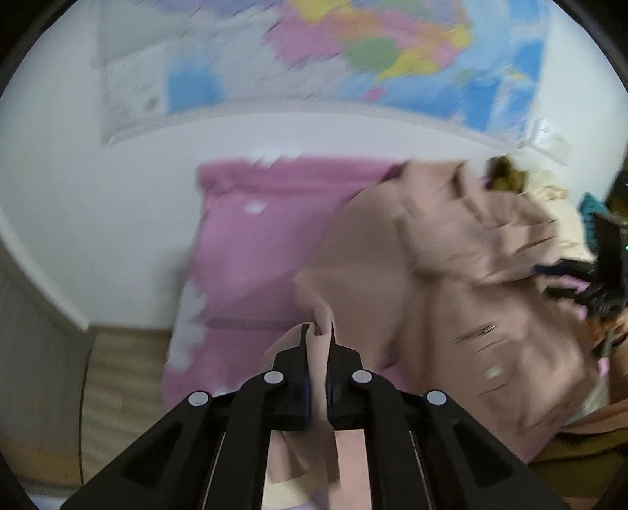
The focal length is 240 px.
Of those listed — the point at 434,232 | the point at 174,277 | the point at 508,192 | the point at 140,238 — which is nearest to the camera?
the point at 434,232

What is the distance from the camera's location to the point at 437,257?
28.7 cm

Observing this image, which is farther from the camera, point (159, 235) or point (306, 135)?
point (159, 235)

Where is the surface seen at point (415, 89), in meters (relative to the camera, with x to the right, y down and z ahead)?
(0.177, -0.318, 0.318)

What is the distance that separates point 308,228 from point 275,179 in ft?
0.438

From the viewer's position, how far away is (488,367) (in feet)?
0.678

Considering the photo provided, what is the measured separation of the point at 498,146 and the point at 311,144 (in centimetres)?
43.2

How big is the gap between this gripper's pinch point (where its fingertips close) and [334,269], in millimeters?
151

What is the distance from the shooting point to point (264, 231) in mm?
350

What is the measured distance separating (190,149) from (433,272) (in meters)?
0.468

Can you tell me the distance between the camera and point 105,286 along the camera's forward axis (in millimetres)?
630

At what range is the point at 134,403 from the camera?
64.9 cm

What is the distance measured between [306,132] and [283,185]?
110mm

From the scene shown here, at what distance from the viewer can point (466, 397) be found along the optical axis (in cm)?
18.7

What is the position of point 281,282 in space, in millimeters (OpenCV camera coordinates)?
(-40, 17, 288)

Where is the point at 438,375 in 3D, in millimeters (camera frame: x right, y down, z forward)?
(126, 110, 210)

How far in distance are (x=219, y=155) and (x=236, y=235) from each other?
18.7cm

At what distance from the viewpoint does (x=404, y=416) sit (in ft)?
0.188

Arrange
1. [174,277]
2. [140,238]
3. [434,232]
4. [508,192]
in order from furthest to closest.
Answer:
[174,277]
[140,238]
[508,192]
[434,232]

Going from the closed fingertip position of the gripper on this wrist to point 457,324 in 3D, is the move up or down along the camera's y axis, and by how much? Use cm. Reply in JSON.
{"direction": "down", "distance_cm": 3.1}

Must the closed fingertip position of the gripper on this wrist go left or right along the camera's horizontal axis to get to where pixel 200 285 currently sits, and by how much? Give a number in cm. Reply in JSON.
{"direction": "left", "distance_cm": 14.0}

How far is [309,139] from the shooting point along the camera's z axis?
0.393 metres

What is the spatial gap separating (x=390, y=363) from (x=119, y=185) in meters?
0.638

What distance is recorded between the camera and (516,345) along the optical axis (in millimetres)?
218

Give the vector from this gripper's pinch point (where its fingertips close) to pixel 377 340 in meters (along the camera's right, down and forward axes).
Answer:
(0.064, 0.039, 0.106)

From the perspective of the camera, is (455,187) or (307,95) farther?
(455,187)

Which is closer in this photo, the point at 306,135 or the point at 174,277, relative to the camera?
the point at 306,135
